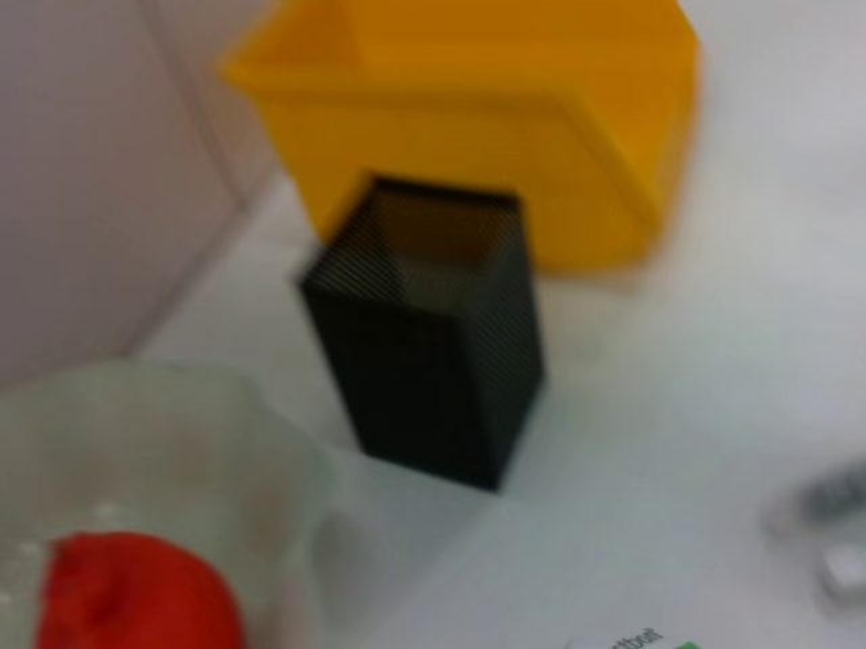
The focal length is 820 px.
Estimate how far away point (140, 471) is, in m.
0.381
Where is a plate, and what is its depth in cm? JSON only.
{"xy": [177, 433], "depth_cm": 37.1}
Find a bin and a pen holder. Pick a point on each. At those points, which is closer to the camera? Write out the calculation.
Bin: at (474, 110), depth ≈ 37.7 cm
Pen holder: at (433, 340), depth ≈ 29.3 cm
Compare the depths: 29.3 < 37.7
Answer: pen holder
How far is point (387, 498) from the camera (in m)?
0.364
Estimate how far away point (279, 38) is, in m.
0.451
